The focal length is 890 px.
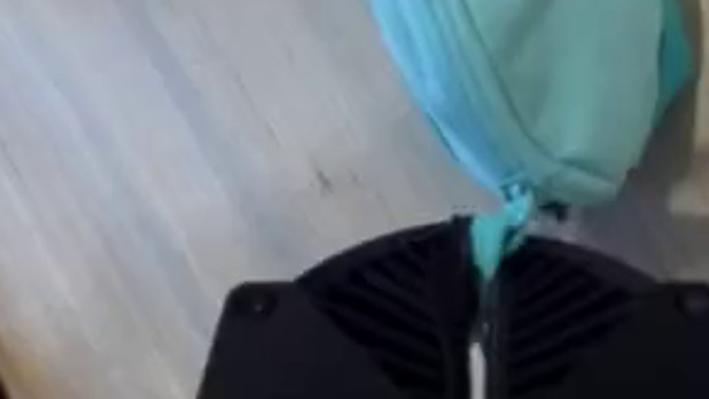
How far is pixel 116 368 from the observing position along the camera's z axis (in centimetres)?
38.9

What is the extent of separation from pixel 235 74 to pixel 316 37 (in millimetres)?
38

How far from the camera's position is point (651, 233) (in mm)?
269

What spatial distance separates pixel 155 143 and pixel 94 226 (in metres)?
0.049

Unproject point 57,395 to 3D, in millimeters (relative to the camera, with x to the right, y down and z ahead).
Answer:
(-126, 84, 408)

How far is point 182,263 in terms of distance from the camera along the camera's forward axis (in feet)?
1.195

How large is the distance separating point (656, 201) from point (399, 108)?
0.304ft

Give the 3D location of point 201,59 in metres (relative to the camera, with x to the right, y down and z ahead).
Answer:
(-0.057, -0.053, 0.347)

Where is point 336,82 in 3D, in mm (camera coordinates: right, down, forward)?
(-6, -42, 319)

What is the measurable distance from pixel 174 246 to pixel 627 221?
0.593 feet

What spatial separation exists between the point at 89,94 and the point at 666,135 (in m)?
0.232

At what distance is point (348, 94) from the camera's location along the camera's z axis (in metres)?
0.316

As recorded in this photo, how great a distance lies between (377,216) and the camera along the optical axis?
0.317 meters

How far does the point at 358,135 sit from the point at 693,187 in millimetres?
117

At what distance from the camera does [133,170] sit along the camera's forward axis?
371 millimetres

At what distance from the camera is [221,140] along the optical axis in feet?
1.138

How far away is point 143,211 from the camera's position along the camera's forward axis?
0.371 meters

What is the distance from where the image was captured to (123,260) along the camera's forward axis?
38.0 centimetres
